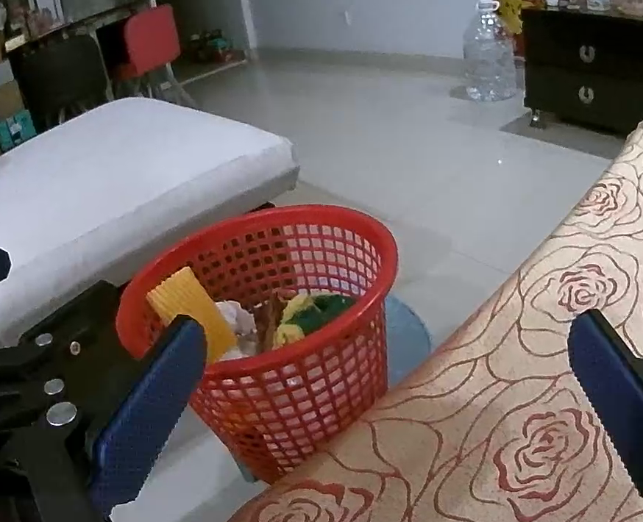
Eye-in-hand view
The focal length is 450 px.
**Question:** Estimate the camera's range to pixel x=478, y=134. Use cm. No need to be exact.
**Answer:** About 151 centimetres.

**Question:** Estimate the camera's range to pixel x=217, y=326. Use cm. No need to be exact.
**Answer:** About 36 centimetres.

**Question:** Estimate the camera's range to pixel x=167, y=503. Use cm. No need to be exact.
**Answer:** About 65 centimetres.

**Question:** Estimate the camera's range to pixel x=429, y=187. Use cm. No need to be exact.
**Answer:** About 129 centimetres.

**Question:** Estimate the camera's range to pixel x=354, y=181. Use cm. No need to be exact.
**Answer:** About 142 centimetres.

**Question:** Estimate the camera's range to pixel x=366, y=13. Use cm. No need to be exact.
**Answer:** About 241 centimetres.

